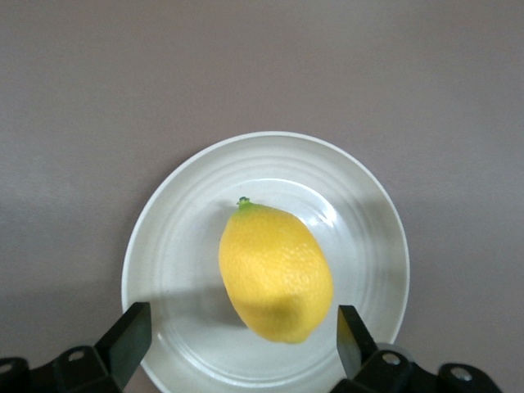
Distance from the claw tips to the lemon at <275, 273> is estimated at 3 centimetres.
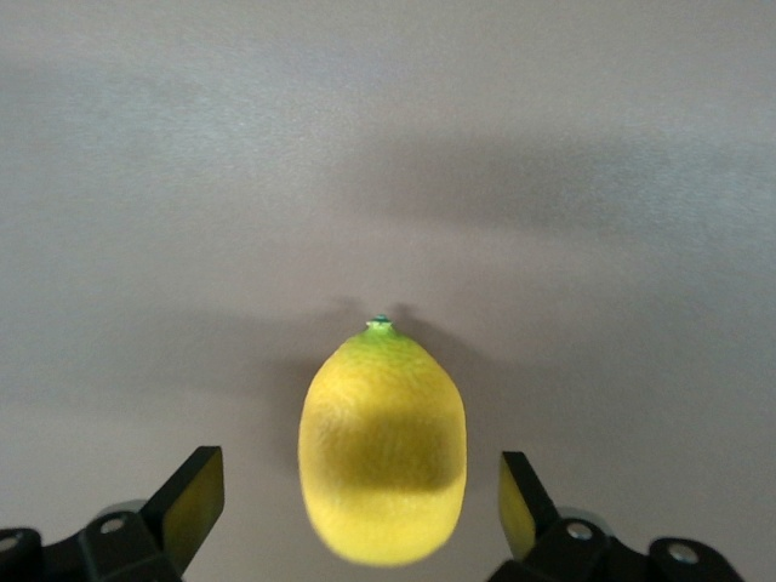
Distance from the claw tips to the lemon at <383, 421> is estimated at 3 centimetres.
